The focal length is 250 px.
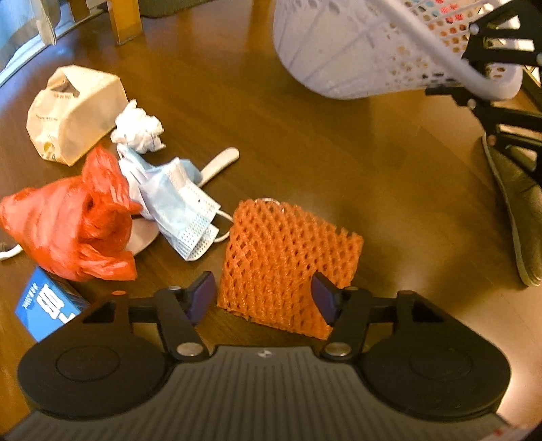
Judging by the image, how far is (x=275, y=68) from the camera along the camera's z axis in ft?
0.98

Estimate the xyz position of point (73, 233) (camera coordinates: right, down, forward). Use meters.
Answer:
(-0.111, 0.007, 0.114)

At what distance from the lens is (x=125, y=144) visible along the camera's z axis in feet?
0.66

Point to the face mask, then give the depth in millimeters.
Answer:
[183, 207], 176 millimeters

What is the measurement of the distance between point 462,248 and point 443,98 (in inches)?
11.94

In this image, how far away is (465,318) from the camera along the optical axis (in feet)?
0.62

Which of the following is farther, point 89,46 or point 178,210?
point 89,46

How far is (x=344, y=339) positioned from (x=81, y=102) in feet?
0.90

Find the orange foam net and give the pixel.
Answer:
(288, 251)

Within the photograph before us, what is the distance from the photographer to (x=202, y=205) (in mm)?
188

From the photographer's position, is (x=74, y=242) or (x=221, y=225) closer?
(x=74, y=242)

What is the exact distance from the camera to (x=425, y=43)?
0.08 meters

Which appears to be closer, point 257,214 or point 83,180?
point 83,180

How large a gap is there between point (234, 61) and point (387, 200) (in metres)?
0.27

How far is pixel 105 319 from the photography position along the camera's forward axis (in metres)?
0.08

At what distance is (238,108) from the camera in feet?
0.85

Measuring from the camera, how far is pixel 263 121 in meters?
0.25

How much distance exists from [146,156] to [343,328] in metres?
0.23

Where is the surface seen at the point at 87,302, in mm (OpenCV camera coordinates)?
(-143, 65, 156)
